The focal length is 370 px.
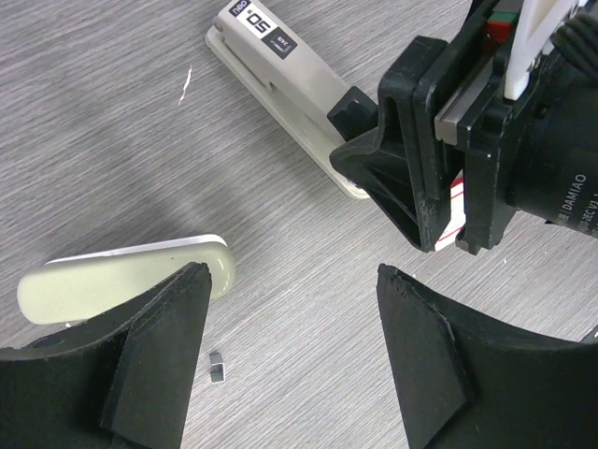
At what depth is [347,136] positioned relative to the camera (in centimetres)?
20.3

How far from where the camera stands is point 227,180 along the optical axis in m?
0.237

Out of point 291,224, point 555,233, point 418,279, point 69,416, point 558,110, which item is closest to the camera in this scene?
point 69,416

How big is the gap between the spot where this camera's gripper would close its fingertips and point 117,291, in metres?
0.092

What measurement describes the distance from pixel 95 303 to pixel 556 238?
1.235ft

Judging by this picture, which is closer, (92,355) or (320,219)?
(92,355)

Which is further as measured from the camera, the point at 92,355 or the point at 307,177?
the point at 307,177

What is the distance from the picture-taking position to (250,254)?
0.806 ft

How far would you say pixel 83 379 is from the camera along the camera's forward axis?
0.061 metres

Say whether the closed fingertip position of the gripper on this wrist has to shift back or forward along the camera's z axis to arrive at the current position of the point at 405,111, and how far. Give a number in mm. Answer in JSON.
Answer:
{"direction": "back", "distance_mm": 45}

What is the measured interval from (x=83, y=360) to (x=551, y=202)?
5.19 inches

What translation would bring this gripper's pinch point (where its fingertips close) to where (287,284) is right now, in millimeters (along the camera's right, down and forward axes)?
(-5, 22, 106)

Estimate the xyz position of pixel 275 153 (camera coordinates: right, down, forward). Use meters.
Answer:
(-0.017, -0.048, 0.246)

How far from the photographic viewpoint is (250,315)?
249 millimetres

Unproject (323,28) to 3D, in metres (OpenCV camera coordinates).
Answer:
(0.016, -0.135, 0.250)

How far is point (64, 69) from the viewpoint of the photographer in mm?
203

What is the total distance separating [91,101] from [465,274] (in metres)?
0.299

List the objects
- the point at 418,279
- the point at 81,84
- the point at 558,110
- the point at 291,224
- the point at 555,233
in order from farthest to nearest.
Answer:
the point at 555,233
the point at 418,279
the point at 291,224
the point at 81,84
the point at 558,110

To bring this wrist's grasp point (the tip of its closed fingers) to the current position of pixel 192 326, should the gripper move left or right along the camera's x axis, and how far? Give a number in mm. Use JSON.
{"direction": "left", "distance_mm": 33}

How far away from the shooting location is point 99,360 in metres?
0.066

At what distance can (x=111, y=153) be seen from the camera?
21.4 cm

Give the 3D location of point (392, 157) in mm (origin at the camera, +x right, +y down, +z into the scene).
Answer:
(41, -30, 160)

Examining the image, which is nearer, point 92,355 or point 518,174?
point 92,355

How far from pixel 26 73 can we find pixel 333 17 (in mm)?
190

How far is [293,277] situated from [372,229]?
69mm

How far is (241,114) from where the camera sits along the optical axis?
0.236 m

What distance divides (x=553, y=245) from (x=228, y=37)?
1.085ft
